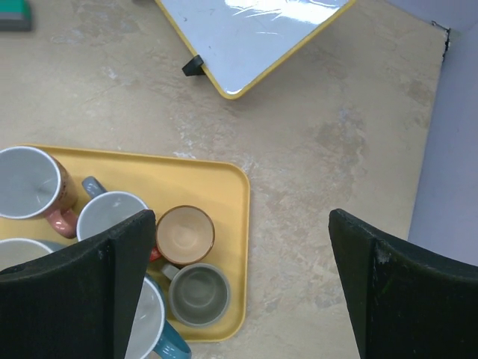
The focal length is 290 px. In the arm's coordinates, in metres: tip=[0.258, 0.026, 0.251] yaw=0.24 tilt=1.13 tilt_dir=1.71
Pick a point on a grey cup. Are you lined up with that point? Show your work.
Grey cup: pixel (199, 289)
Going straight down, the gripper lands at: (210, 234)
Gap right in the picture ≈ -0.008 m
Gap up in the picture ≈ -0.064 m
Picture right, in the arm's axes = (cos(yaw), sin(yaw)) = (cos(0.24), sin(0.24)) = (0.971, 0.238)
Picture up, in the arm's axes = (-sin(yaw), cos(yaw)) = (-0.238, 0.971)
Move = gap right · picture right + gap up · picture up = -0.008 · (0.971, 0.238) + (-0.064) · (-0.238, 0.971) = (0.007, -0.064) m
New position = tip + move = (0.258, 0.026) + (0.007, -0.064) = (0.265, -0.038) m
Length of the move = √(0.007² + (-0.064)²) = 0.064 m
Lined up (within 0.02 m)? 0.064 ≥ 0.02, so no
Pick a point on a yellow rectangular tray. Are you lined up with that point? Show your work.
Yellow rectangular tray: pixel (166, 182)
Going straight down, the gripper lands at: (210, 234)
Gap right in the picture ≈ -0.054 m
Gap up in the picture ≈ 0.069 m
Picture right, in the arm's axes = (cos(yaw), sin(yaw)) = (cos(0.24), sin(0.24)) = (0.971, 0.238)
Picture up, in the arm's axes = (-sin(yaw), cos(yaw)) = (-0.238, 0.971)
Move = gap right · picture right + gap up · picture up = -0.054 · (0.971, 0.238) + 0.069 · (-0.238, 0.971) = (-0.069, 0.054) m
New position = tip + move = (0.258, 0.026) + (-0.069, 0.054) = (0.189, 0.080) m
Length of the move = √((-0.069)² + 0.054²) = 0.088 m
Lined up (within 0.02 m)? 0.088 ≥ 0.02, so no
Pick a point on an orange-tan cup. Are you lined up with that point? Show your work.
Orange-tan cup: pixel (184, 228)
Going straight down, the gripper lands at: (210, 234)
Gap right in the picture ≈ -0.029 m
Gap up in the picture ≈ 0.009 m
Picture right, in the arm's axes = (cos(yaw), sin(yaw)) = (cos(0.24), sin(0.24)) = (0.971, 0.238)
Picture up, in the arm's axes = (-sin(yaw), cos(yaw)) = (-0.238, 0.971)
Move = gap right · picture right + gap up · picture up = -0.029 · (0.971, 0.238) + 0.009 · (-0.238, 0.971) = (-0.030, 0.002) m
New position = tip + move = (0.258, 0.026) + (-0.030, 0.002) = (0.228, 0.028) m
Length of the move = √((-0.030)² + 0.002²) = 0.030 m
Lined up (within 0.02 m)? 0.030 ≥ 0.02, so no
